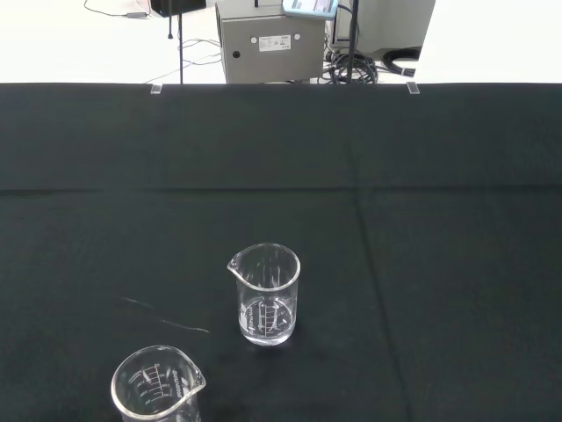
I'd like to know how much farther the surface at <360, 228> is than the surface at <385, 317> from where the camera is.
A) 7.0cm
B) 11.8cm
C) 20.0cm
B) 11.8cm

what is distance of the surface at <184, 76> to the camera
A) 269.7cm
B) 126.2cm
A) 269.7cm

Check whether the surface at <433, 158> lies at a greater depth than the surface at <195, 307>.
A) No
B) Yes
B) Yes

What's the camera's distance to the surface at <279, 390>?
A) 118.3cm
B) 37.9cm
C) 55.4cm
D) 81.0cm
C) 55.4cm

